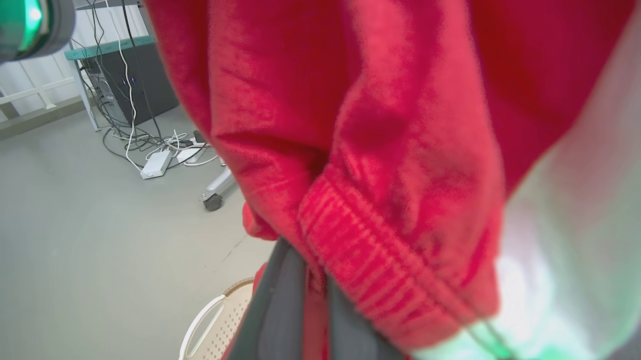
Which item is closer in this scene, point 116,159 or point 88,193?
point 88,193

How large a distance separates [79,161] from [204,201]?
100.1 centimetres

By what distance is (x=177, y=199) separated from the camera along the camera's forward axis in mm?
940

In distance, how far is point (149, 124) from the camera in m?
1.612

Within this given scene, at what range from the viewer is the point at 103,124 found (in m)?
1.655

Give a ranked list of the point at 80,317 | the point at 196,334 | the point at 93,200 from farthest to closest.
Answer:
the point at 93,200, the point at 80,317, the point at 196,334

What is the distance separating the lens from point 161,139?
1.367 metres

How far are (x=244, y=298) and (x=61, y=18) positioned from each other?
0.492 meters

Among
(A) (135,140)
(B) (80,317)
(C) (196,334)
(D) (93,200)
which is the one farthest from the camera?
(A) (135,140)

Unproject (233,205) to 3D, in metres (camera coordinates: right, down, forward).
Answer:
(-0.313, 0.100, 0.891)

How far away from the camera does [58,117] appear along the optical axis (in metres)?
1.902

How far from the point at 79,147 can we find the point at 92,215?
847mm

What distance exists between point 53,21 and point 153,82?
2.023 meters

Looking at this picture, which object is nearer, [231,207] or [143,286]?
[143,286]

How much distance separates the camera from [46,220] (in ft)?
2.921

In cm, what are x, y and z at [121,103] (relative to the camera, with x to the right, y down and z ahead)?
(-123.7, -47.1, 149.3)

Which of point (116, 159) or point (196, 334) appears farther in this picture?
point (116, 159)

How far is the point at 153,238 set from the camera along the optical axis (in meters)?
0.784

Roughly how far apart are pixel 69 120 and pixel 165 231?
6.384 feet

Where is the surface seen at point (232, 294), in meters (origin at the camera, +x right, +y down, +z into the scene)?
(-0.164, 0.221, 0.456)

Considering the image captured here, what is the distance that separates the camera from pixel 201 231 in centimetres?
79.7

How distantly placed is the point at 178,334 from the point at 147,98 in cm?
167.5

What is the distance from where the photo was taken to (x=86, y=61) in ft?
4.366
